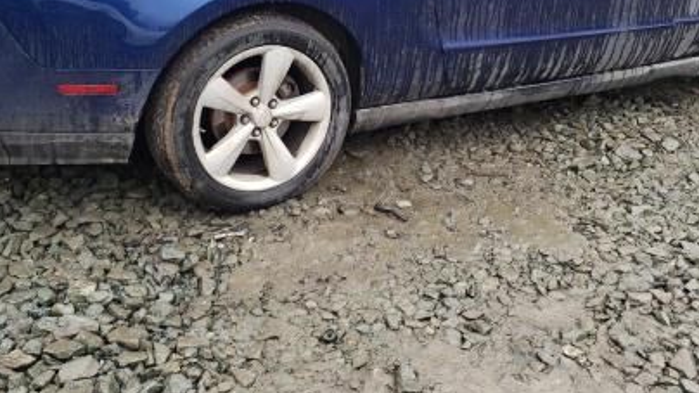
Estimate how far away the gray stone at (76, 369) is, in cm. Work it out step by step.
Edge pixels: (57, 374), (100, 364)
True size ≈ 11.3 cm
Apparent size = √((100 − 57)² + (374 − 364)²) = 44 px
Focal length ≈ 870 px
Distance from the camera = focal length × true size ÷ apparent size = 870 × 11.3 ÷ 44 = 223.4 cm
